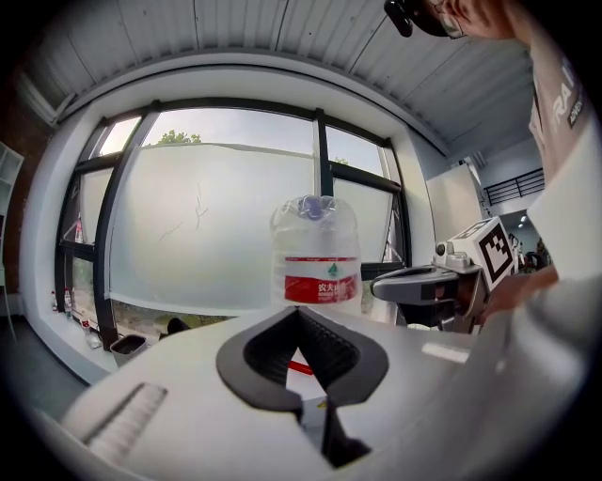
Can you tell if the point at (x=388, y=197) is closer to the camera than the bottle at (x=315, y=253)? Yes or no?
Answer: No
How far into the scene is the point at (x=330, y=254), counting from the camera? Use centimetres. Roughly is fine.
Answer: Around 30 centimetres
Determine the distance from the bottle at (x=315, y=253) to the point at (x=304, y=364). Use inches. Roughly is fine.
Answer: Around 11 inches
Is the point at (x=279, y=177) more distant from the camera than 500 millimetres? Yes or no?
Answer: Yes
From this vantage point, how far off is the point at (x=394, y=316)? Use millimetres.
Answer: Around 1177 millimetres
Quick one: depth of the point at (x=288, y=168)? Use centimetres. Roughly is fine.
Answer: Around 105 centimetres
